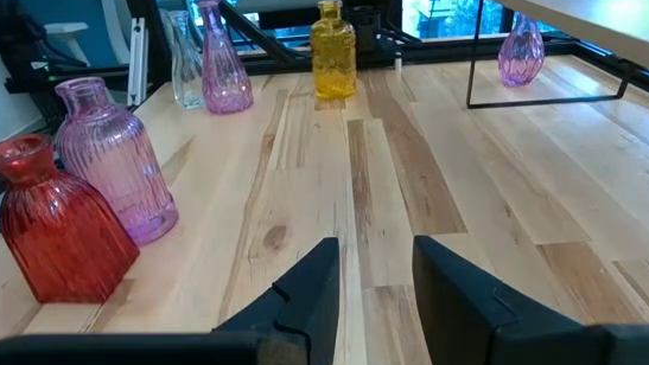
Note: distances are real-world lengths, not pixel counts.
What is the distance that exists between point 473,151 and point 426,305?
0.349 m

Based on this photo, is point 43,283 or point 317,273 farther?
point 43,283

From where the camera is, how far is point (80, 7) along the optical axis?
1639mm

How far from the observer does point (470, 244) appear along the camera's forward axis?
0.287 metres

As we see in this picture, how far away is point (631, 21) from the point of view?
23.5cm

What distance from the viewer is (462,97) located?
53.2cm

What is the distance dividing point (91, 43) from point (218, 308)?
1.822m

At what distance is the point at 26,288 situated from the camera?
0.953 ft

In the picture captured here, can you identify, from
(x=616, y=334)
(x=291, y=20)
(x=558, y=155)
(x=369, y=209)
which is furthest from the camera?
(x=291, y=20)

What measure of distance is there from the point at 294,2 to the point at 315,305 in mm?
1047

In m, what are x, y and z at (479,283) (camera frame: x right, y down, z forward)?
(0.031, 0.020, 0.075)

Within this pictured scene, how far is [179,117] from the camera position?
55.3cm

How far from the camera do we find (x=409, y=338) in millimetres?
226

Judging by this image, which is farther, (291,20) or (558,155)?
(291,20)

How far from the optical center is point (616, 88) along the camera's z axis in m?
0.519

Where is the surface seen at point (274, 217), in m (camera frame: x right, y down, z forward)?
(-0.043, 0.030, 0.338)

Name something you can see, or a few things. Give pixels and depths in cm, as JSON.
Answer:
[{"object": "table", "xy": [405, 186], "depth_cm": 36.2}, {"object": "shelf", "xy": [618, 15], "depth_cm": 25.0}]

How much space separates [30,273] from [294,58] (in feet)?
1.747
